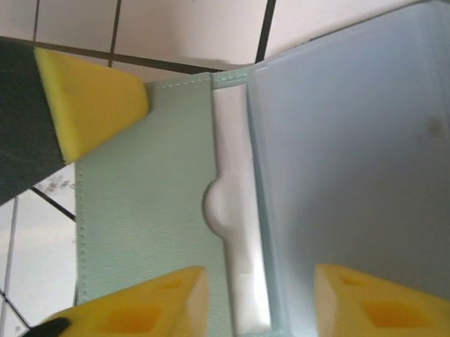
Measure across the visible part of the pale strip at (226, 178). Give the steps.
True size ≈ 9.4 cm
Edge pixels: (217, 89), (244, 334)
Apparent size = √((244 - 217)² + (334 - 89)²) = 246 px
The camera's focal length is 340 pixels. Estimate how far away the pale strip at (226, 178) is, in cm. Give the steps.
Distance from the camera = focal length × true size / apparent size = 340 × 9.4 / 246 = 13.0 cm
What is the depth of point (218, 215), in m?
0.130
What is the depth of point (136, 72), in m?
0.173
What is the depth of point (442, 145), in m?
0.088
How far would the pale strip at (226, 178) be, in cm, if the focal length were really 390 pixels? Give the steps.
Distance from the camera = focal length × true size / apparent size = 390 × 9.4 / 246 = 14.9 cm
